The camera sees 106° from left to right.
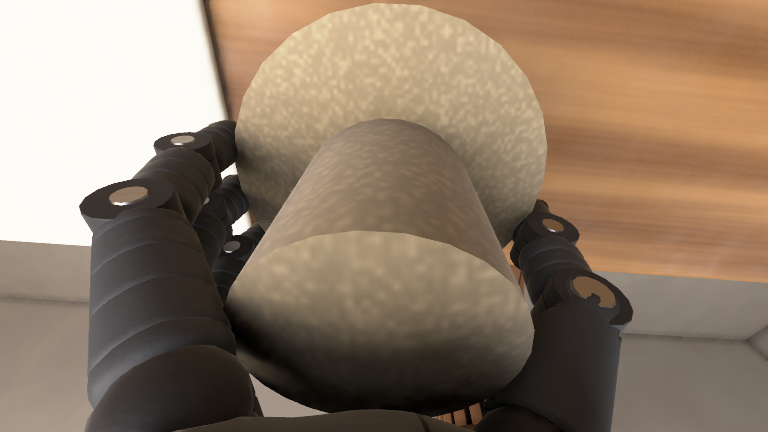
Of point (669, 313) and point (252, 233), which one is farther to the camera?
point (669, 313)

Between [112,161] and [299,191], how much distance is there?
0.217 meters

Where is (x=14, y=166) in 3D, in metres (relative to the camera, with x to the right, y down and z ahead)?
(-0.255, -0.034, 0.203)

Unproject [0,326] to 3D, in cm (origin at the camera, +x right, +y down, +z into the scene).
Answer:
(-171.7, 49.5, 131.5)

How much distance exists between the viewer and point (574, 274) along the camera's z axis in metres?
0.091

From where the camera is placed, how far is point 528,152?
10.4 centimetres

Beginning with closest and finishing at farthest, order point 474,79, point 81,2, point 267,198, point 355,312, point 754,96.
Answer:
point 355,312, point 474,79, point 267,198, point 81,2, point 754,96

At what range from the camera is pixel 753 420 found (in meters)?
1.308

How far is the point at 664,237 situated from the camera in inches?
9.93

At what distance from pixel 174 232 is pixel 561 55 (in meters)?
0.206

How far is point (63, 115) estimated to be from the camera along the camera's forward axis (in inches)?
7.16

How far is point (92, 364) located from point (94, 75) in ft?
0.674

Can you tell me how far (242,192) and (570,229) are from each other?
0.428 feet

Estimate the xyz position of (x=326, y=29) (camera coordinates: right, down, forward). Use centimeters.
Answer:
(-1.7, -5.6, 8.8)

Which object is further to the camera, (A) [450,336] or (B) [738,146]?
(B) [738,146]

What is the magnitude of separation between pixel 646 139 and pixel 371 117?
212 millimetres

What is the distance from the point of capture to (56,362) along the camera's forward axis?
48.05 inches

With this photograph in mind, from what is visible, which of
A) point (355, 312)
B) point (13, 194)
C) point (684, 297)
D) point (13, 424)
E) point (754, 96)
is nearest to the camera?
point (355, 312)

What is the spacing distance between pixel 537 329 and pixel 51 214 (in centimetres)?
33.5

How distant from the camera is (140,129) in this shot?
18.7 cm

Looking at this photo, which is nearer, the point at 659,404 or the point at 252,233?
the point at 252,233

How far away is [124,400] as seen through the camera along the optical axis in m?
0.035

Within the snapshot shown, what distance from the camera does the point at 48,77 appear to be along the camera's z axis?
0.169m
